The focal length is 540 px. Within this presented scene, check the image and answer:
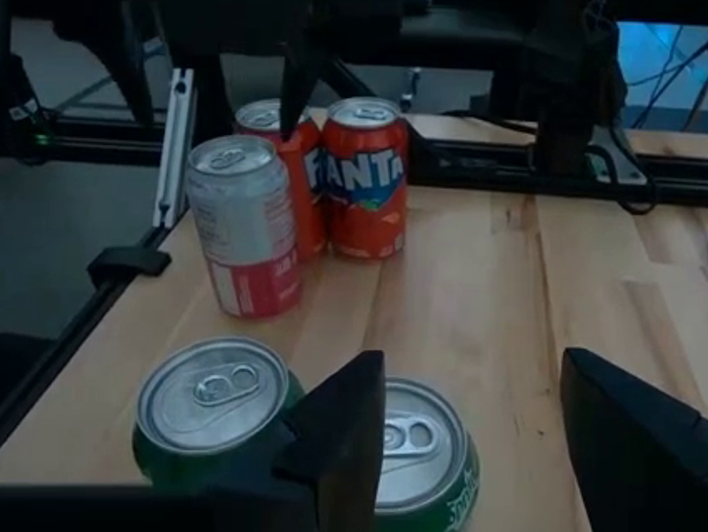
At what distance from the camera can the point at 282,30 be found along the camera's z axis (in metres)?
0.249

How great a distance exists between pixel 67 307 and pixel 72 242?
1.656 m

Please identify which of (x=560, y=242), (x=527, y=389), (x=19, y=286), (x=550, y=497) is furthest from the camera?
(x=19, y=286)

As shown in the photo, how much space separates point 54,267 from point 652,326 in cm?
185.5

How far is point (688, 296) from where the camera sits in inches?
16.32

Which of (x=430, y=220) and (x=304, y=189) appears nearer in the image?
(x=304, y=189)

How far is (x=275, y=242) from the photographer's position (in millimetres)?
377

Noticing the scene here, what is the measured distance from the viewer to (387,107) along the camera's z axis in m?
0.418

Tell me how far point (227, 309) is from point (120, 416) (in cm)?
10.1

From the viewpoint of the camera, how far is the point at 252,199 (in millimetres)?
351

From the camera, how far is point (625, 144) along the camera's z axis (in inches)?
21.17

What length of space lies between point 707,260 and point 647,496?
473 mm

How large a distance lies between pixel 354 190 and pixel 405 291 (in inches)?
3.52

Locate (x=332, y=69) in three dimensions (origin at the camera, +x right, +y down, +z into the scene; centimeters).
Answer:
(-1.9, -18.6, 52.3)

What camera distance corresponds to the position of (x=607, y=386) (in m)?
0.081

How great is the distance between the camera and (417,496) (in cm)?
16.9

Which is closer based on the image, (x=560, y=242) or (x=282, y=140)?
(x=282, y=140)

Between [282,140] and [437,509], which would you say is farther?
[282,140]

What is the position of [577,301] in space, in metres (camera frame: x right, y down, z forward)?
(0.178, 0.028, 0.416)

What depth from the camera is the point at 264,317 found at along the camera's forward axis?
0.418 m

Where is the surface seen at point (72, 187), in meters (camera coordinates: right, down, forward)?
(-1.097, -0.307, 2.249)

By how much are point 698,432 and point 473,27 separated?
86.0 cm

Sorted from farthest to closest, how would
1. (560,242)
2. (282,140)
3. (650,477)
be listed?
(560,242) > (282,140) > (650,477)
